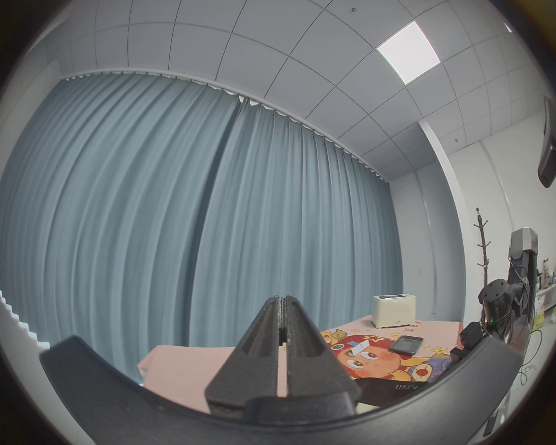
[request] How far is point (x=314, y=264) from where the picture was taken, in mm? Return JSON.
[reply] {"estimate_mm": 1325}
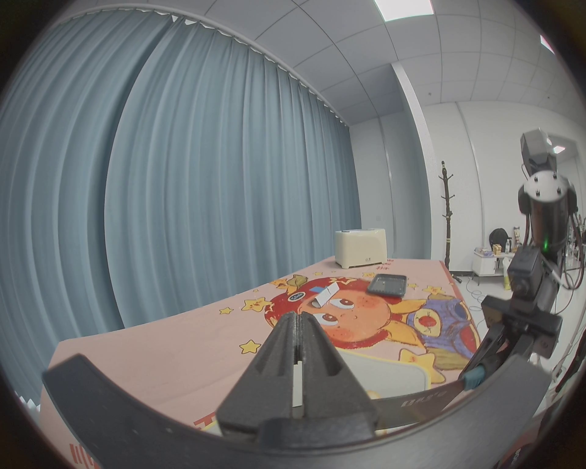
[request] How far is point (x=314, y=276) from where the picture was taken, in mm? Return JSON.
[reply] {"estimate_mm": 603}
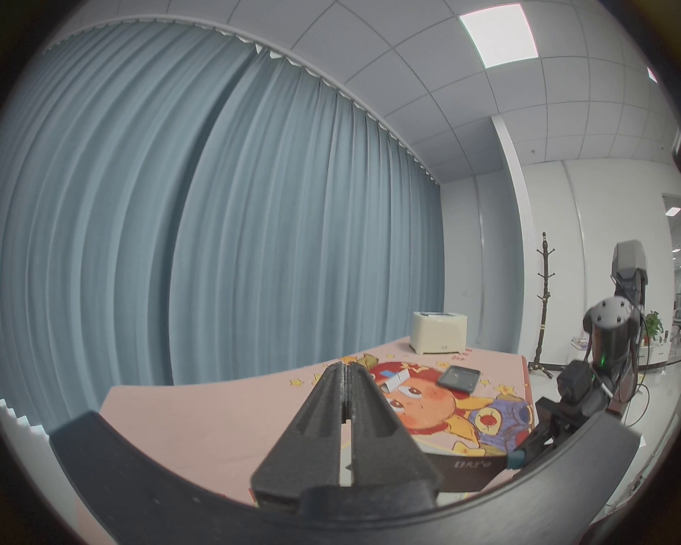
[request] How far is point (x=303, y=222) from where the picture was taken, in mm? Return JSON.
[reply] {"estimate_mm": 1108}
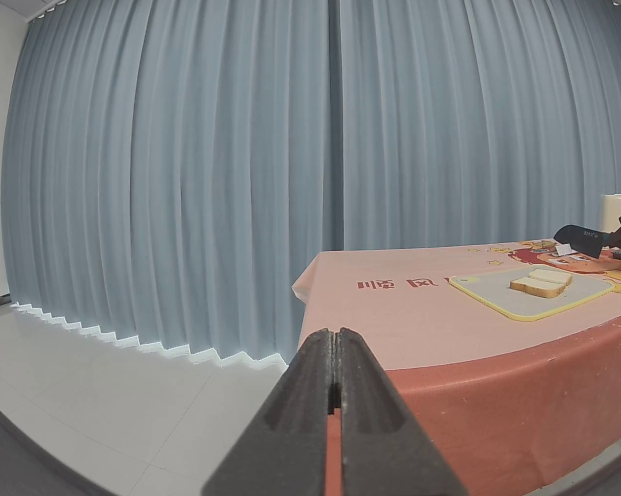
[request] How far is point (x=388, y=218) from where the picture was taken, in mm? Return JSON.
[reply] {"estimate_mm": 1208}
